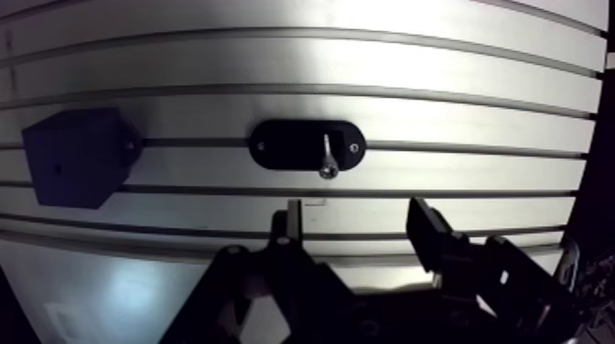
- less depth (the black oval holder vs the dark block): dark block
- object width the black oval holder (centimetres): 4.5
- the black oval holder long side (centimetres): 10.6
